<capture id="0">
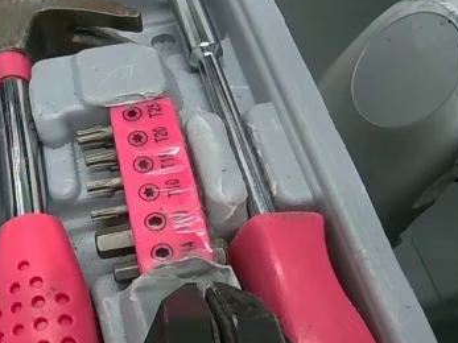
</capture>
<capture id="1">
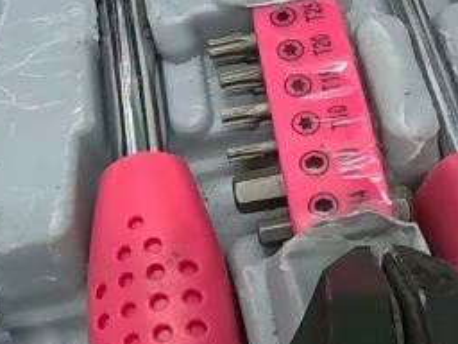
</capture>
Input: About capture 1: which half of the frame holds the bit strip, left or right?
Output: Right
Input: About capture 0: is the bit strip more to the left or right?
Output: Left
